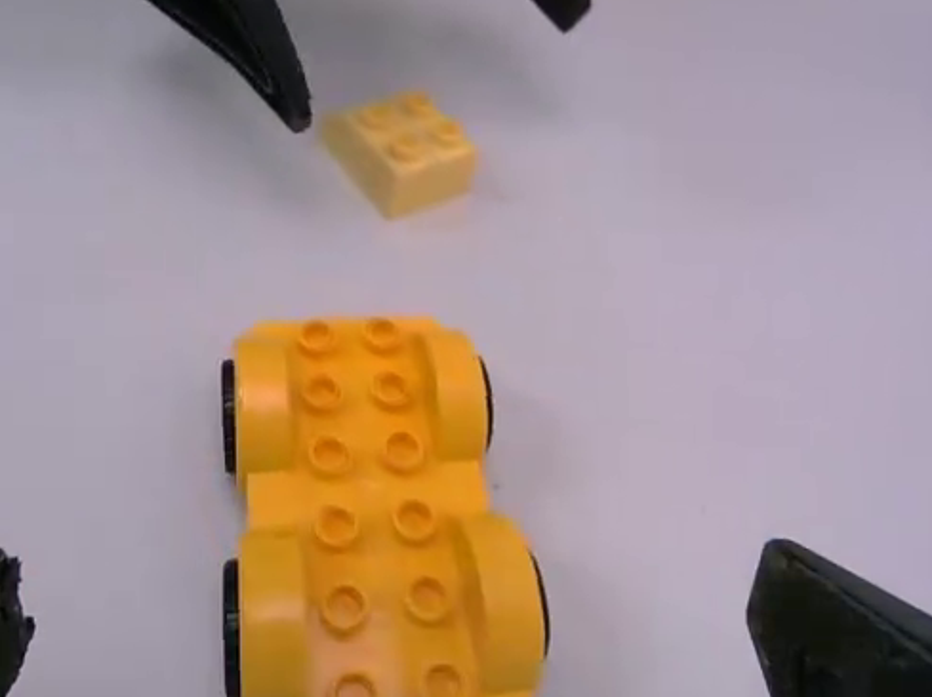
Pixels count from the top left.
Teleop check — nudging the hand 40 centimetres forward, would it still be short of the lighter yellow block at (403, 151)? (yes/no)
no
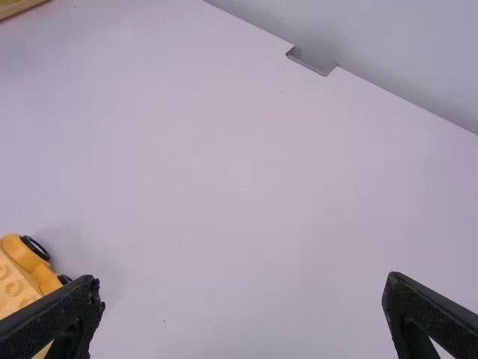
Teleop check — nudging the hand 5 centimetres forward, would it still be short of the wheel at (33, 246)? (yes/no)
yes
